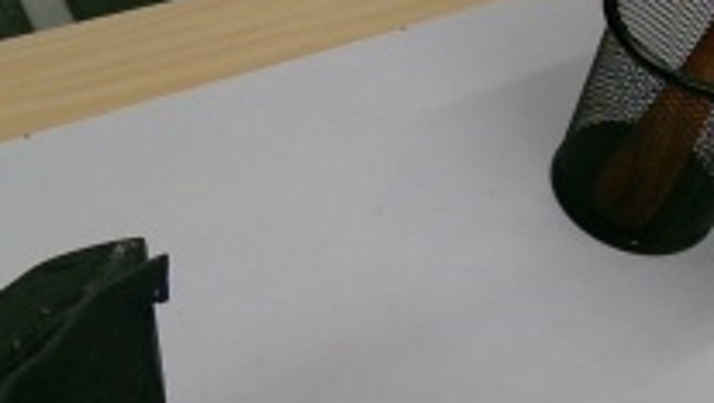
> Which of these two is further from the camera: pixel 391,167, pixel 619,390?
pixel 391,167
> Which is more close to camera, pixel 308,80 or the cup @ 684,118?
the cup @ 684,118
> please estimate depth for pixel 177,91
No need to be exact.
0.42 meters
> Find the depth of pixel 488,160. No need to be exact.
0.37 meters
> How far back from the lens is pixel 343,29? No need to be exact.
0.46 meters
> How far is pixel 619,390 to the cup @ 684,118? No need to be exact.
0.11 meters
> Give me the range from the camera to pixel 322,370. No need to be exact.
0.29 meters
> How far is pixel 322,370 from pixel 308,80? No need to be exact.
0.17 meters
